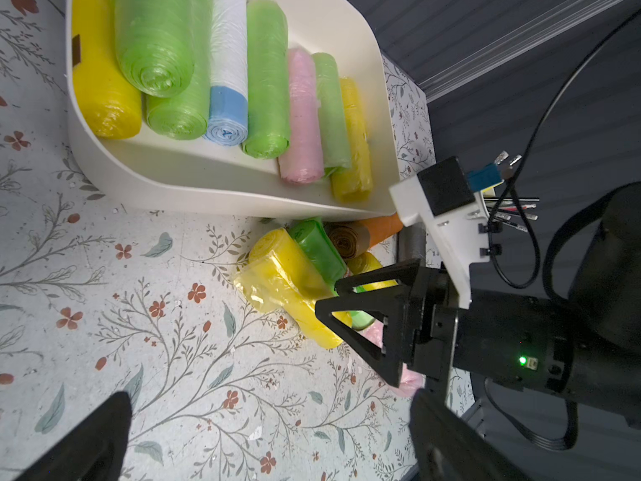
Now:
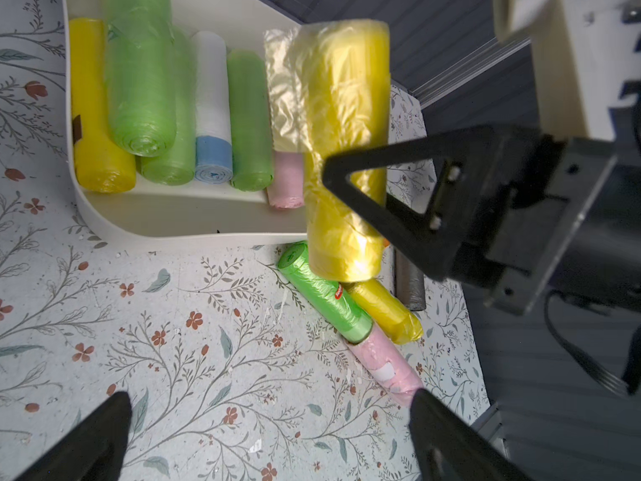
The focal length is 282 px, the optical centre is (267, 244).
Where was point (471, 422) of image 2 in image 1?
[459, 417]
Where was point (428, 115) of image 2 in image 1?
[432, 109]
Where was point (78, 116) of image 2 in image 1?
[77, 36]
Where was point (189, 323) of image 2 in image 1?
[192, 296]
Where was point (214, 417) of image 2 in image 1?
[213, 401]
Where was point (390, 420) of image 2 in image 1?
[386, 412]
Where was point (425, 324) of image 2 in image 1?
hidden
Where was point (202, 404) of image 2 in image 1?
[202, 385]
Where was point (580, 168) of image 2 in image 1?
moved
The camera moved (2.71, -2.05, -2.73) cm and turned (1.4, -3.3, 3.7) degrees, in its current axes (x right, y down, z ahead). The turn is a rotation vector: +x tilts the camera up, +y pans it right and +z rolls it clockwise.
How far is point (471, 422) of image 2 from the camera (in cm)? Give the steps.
Match in image 1: (459, 417)
Lens distortion: small, but non-square pixels can throw off triangulation
Depth ≈ 55.5 cm
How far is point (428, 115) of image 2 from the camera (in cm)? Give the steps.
Match in image 1: (432, 109)
Lens distortion: small, but non-square pixels can throw off triangulation
Depth ≈ 75.6 cm
